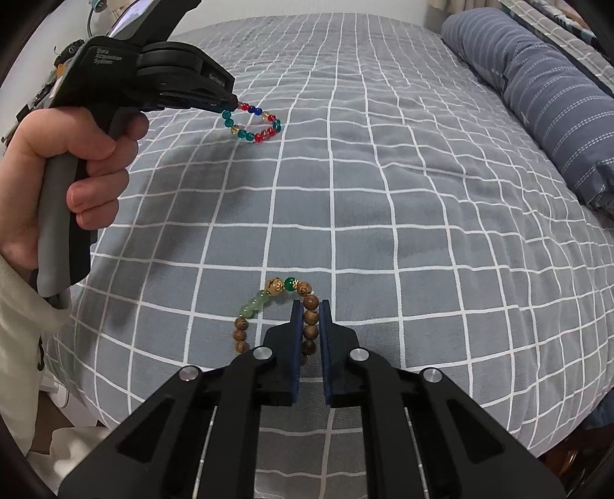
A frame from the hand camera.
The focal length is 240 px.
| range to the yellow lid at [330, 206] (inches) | Not visible |
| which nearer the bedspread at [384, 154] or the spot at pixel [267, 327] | spot at pixel [267, 327] |
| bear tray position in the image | Not found |
